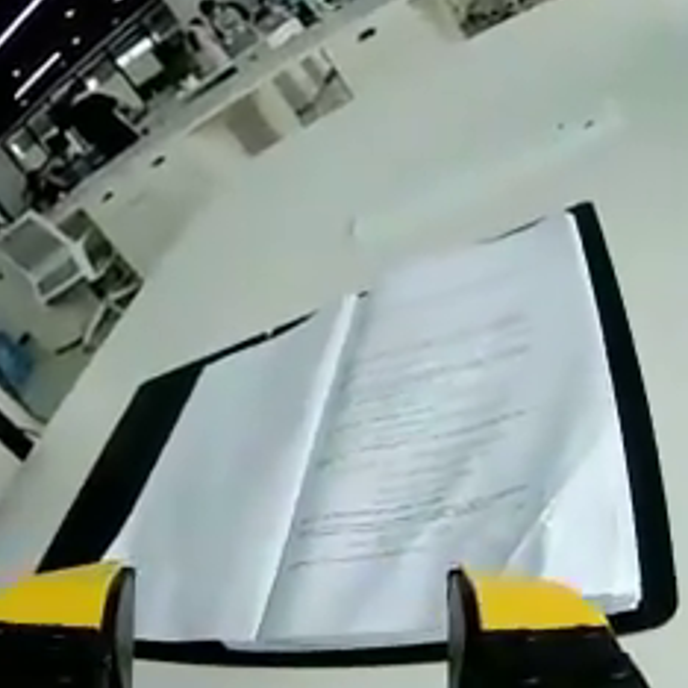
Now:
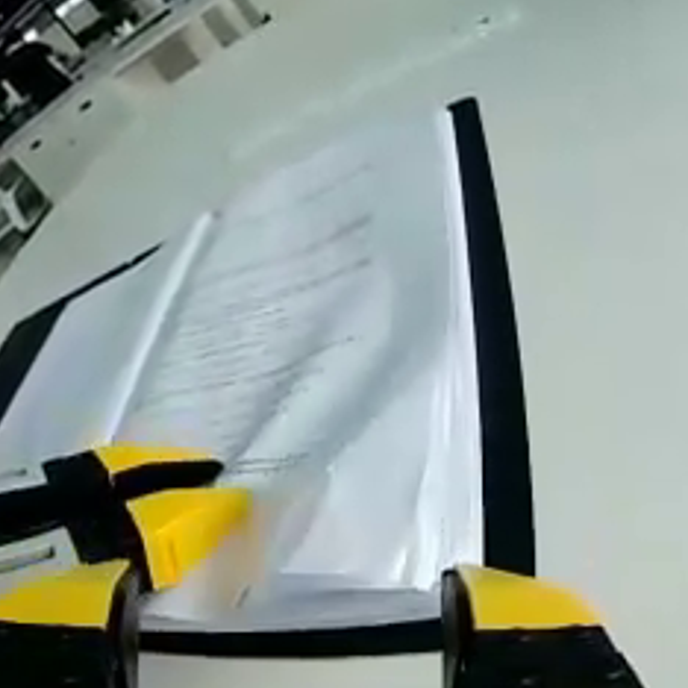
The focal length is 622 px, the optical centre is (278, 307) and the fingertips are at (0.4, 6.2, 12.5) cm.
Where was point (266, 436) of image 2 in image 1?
[458, 488]
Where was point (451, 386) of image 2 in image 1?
[611, 452]
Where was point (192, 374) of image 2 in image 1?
[372, 436]
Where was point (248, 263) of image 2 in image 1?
[409, 343]
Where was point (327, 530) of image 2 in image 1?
[553, 569]
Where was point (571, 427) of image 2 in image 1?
out of view
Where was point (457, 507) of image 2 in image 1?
[626, 541]
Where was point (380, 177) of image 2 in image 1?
[521, 274]
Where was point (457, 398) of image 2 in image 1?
[614, 462]
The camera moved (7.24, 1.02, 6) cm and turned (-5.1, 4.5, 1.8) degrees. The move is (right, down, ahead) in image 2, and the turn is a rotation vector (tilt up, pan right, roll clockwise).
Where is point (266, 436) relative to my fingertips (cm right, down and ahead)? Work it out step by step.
Match in image 1: (458, 488)
Lens distortion: too large to triangulate
Depth by eye ≈ 23.8 cm
Right of the camera = (x - centre x) × depth / focal length = (266 - 278) × 23.8 / 622 = -0.5 cm
Down from the camera = (y - centre y) × depth / focal length = (436 - 307) × 23.8 / 622 = 4.9 cm
Offset = (right, down, depth) - fingertips = (-0.5, 4.9, 23.8) - (0.4, 6.2, 12.5) = (-0.9, -1.3, 11.3) cm
If I closed now, would that point be between the fingertips? no
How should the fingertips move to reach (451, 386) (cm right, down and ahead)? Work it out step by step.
Match in image 1: (611, 452)
Lens distortion: too large to triangulate
Depth by eye ≈ 20.1 cm
Right of the camera ≈ 5.8 cm
Down from the camera ≈ 2.6 cm
Offset = (right, down, depth) - fingertips = (5.8, 2.6, 20.1) - (0.4, 6.2, 12.5) = (5.4, -3.6, 7.6) cm
If I closed now, would that point be between the fingertips? no
